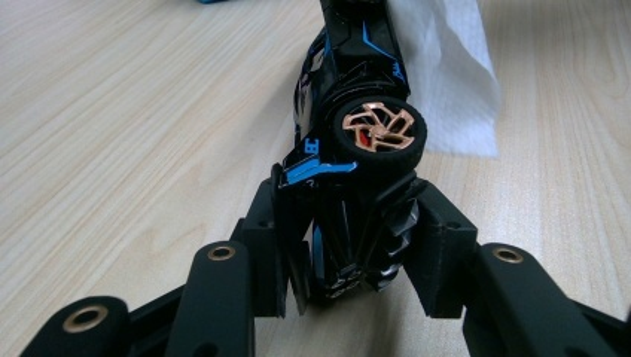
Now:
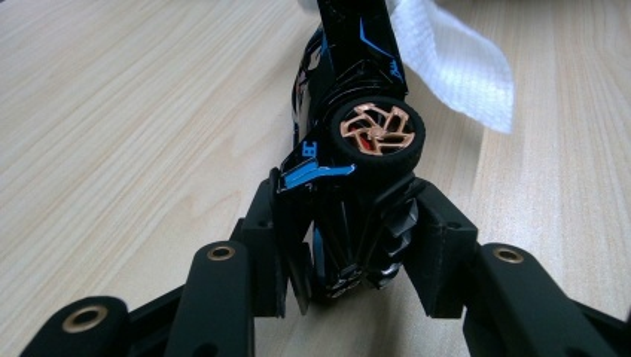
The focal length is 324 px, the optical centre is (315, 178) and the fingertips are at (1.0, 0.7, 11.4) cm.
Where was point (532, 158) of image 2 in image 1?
[512, 189]
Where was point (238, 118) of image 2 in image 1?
[208, 143]
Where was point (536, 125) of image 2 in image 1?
[517, 154]
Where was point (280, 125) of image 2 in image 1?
[251, 153]
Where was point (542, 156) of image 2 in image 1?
[523, 188]
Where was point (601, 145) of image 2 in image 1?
[583, 176]
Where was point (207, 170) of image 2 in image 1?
[172, 199]
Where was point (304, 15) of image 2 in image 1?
[285, 31]
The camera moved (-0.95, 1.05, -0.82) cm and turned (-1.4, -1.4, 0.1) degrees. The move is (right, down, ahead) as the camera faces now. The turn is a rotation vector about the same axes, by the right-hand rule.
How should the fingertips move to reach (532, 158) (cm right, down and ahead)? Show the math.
Same point in image 1: (512, 189)
Lens distortion: small
Without the rotation = (512, 189) rotated by (1.4, 1.4, -0.1) degrees = (523, 181)
Parallax in y = 181 - 158 = 23 px
Pixels from centre = 181 - 178 = 3 px
Depth = (focal length * move down - pixels from centre * move ahead) / parallax = (324 * 1.05 - 3 * (-0.82)) / 23 = (340.2 - (-2.46)) / 23 = 342.66 / 23 = 14.9 cm
Right of the camera = (x - centre x) * depth / focal length = (532 - 315) * 14.9 / 324 = 10.0 cm
Down from the camera = (y - centre y) * depth / focal length = (158 - 178) * 14.9 / 324 = -0.9 cm
Offset = (right, down, depth) - fingertips = (10.0, -0.9, 14.9) - (1.0, 0.7, 11.4) = (9.0, -1.6, 3.5) cm
Between the fingers? no
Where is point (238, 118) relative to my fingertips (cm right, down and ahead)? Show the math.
Same point in image 1: (208, 143)
Lens distortion: small
Without the rotation = (208, 143) rotated by (1.4, 1.4, -0.1) degrees = (216, 135)
Parallax in x = 216 - 238 = -22 px
Pixels from centre = 216 - 315 = -99 px
Depth = (focal length * move right - pixels from centre * move ahead) / parallax = (324 * (-0.95) - (-99) * (-0.82)) / (-22) = (-307.8 - 81.18) / (-22) = -388.98 / (-22) = 17.7 cm
Right of the camera = (x - centre x) * depth / focal length = (238 - 315) * 17.7 / 324 = -4.2 cm
Down from the camera = (y - centre y) * depth / focal length = (118 - 178) * 17.7 / 324 = -3.3 cm
Offset = (right, down, depth) - fingertips = (-4.2, -3.3, 17.7) - (1.0, 0.7, 11.4) = (-5.2, -4.0, 6.3) cm
Between the fingers? no
